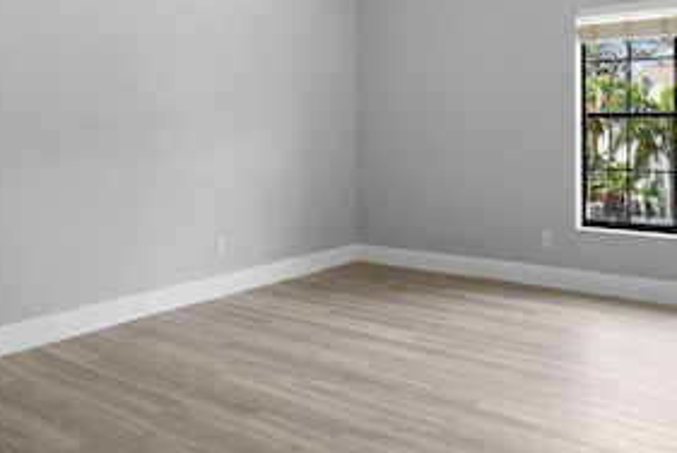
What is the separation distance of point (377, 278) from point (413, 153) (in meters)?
1.19

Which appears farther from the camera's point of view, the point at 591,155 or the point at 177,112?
the point at 591,155

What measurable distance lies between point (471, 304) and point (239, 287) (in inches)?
67.2

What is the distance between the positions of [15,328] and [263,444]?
1.88m

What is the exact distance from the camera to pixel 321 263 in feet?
21.4

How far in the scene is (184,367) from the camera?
3.85 m

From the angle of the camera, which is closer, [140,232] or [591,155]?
[140,232]

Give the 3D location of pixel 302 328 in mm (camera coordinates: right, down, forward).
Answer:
(-248, 628, 4634)

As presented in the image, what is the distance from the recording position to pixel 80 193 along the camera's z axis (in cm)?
433

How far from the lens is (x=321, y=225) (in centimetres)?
650

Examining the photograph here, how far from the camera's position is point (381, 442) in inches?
119

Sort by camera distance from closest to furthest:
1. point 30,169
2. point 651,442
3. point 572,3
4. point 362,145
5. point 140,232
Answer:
point 651,442
point 30,169
point 140,232
point 572,3
point 362,145

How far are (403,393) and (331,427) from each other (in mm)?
539

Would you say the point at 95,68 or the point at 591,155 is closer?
the point at 95,68

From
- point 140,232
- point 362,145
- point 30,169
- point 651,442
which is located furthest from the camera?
point 362,145

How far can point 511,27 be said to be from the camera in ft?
19.5

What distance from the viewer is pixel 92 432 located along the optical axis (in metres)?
3.01

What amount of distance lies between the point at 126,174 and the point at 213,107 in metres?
0.97

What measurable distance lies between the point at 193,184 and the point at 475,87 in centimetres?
255

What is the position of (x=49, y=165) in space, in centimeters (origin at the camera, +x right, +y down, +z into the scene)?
(-172, -37, 413)

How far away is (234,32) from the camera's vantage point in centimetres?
541

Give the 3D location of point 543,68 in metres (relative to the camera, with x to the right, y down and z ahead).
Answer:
(1.58, -1.26, 5.84)

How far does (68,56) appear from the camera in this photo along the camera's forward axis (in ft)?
13.7
